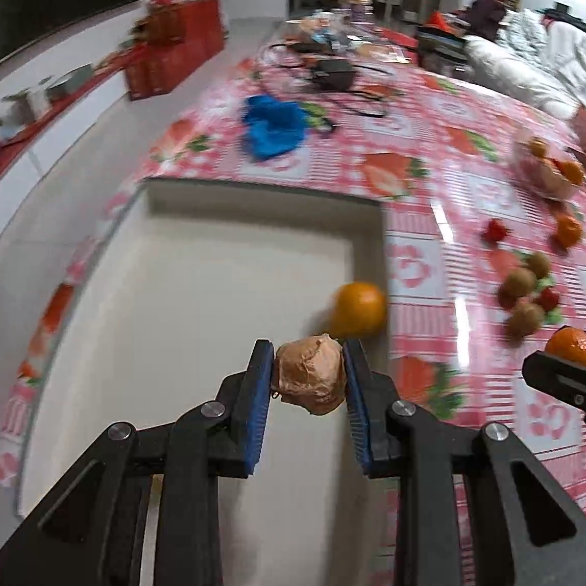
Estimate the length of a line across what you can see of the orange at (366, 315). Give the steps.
Actual size: about 3.4 cm
Endpoints: (332, 303), (386, 322)
Size in the image = sqrt((386 - 332)^2 + (322 - 303)^2) = 57 px
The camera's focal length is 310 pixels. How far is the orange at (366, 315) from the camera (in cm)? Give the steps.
Distance from the camera = focal length * actual size / size in the image = 310 * 3.4 / 57 = 18.5 cm
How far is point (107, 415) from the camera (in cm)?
15.8
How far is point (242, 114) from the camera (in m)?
0.385
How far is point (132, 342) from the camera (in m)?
0.191
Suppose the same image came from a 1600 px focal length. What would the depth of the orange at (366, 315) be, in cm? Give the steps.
Distance from the camera = focal length * actual size / size in the image = 1600 * 3.4 / 57 = 95.4 cm
